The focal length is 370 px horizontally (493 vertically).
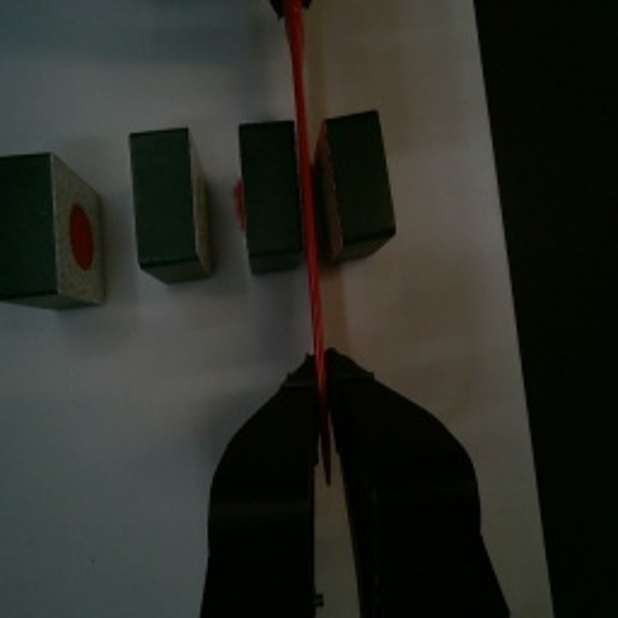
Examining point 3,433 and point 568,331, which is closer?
point 3,433

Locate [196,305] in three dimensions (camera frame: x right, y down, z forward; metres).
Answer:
(-0.045, -0.003, 0.147)

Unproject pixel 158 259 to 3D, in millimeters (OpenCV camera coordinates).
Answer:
(-46, -13, 114)

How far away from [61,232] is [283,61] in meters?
0.098

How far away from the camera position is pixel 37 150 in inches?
5.66

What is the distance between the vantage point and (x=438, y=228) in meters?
0.158

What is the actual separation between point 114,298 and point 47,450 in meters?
0.050

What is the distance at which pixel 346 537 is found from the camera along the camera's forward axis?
150 mm

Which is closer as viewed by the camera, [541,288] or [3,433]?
[3,433]

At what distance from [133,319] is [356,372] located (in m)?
0.089

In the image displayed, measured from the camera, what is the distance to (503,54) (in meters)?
0.164

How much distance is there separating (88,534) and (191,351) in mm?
65

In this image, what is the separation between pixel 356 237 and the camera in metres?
0.118

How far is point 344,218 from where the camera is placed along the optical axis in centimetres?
11.8

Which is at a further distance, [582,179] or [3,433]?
[582,179]

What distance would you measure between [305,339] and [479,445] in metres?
0.081

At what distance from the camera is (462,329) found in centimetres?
15.8

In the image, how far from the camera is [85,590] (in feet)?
0.459

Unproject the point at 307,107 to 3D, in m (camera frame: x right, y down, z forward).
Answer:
(-0.001, -0.065, 0.155)

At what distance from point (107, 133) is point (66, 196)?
37mm

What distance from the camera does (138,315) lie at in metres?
0.145
